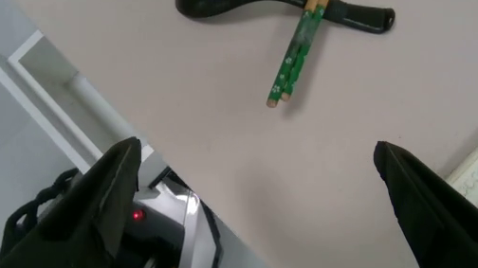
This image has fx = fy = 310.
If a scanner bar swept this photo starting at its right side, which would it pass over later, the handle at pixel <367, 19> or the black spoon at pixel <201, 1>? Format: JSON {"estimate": "the black spoon"}
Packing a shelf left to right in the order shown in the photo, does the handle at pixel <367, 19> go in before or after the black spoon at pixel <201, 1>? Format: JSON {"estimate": "after"}
